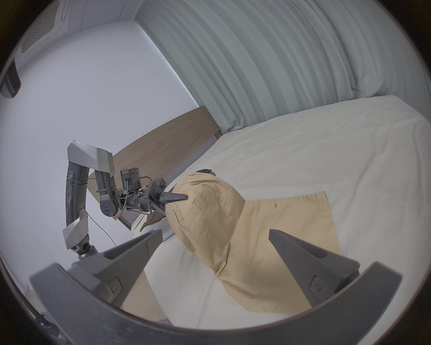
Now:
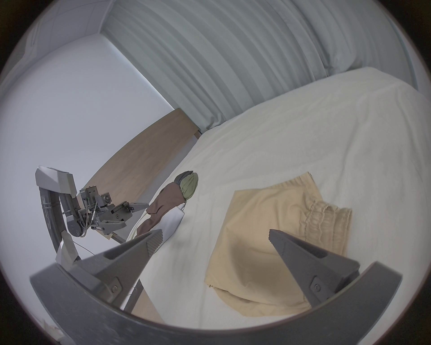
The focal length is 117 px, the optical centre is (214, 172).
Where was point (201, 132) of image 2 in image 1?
[221, 133]
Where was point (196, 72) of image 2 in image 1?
[226, 74]
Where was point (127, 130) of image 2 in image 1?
[151, 119]
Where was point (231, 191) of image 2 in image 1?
[248, 196]
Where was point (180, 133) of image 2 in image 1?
[202, 130]
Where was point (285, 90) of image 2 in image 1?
[311, 106]
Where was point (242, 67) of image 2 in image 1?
[271, 77]
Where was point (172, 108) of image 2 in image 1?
[197, 105]
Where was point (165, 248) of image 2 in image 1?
[174, 239]
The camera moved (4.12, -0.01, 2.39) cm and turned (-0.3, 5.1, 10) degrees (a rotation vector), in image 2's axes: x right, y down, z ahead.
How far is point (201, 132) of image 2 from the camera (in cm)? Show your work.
Same point in image 1: (221, 133)
Lens distortion: small
With the camera's turn undone = (221, 133) rotated by (0.3, -5.1, -10) degrees = (204, 133)
Disparity in x = 204 - 201 = 3 px, too small to triangulate
Depth by eye ≈ 148.2 cm
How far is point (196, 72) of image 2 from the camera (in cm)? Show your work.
Same point in image 1: (226, 74)
Lens distortion: too large to triangulate
Depth by eye ≈ 95.3 cm
